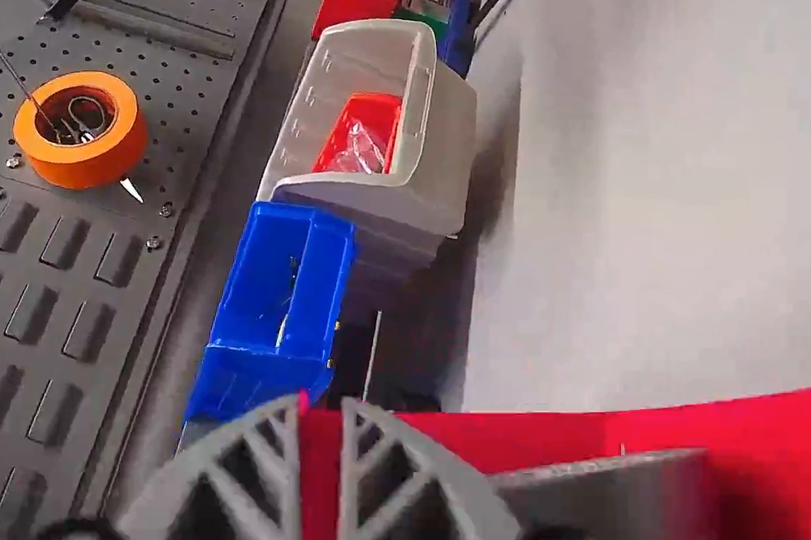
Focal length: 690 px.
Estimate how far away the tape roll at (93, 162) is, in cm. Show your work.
Actual size ≈ 11.0 cm
Edge pixels: (23, 153), (140, 110)
Size in the image = sqrt((140 - 23)^2 + (153 - 110)^2) = 125 px
Depth = focal length * actual size / size in the image = 690 * 11.0 / 125 = 60.7 cm
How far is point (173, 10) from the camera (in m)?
0.783
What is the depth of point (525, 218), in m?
0.412
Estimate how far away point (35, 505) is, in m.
0.498
